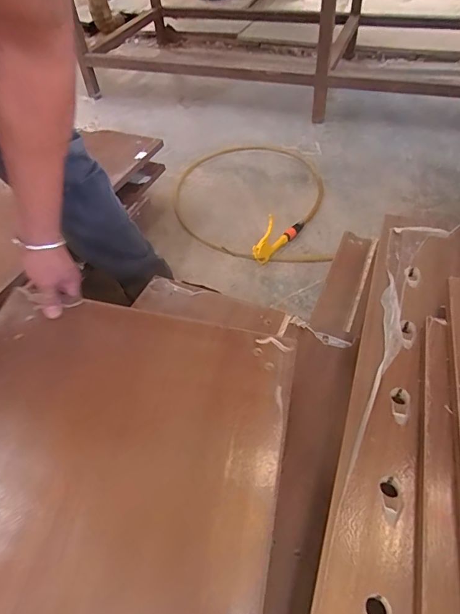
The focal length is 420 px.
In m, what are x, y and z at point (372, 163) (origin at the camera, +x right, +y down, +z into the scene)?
(0.439, -0.442, 1.294)

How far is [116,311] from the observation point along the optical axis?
2.022 feet

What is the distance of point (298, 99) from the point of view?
4.774ft

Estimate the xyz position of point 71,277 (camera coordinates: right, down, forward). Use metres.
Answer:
(-0.231, -0.043, 0.612)

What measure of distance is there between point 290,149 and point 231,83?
1.513 ft

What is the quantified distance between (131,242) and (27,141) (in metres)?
0.343

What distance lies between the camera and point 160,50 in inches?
76.46

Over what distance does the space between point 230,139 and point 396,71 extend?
27.99 inches

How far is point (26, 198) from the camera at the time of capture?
508mm

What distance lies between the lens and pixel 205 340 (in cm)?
58.6

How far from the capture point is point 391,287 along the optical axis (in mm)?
555

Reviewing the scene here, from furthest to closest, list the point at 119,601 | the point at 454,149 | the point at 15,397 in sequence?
the point at 454,149
the point at 15,397
the point at 119,601

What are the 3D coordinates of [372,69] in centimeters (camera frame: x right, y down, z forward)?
(56.2, -93.3, 164.9)

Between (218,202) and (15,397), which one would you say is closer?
(15,397)

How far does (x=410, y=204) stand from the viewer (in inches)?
46.14

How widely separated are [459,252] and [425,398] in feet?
0.826

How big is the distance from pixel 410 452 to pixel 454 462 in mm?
41

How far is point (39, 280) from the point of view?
577 millimetres

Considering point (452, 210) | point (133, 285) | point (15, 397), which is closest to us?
point (15, 397)

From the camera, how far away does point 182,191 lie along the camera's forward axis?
126.8cm

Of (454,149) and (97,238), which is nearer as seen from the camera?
(97,238)

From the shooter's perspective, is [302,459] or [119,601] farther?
[302,459]

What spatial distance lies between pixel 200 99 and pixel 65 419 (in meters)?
1.428
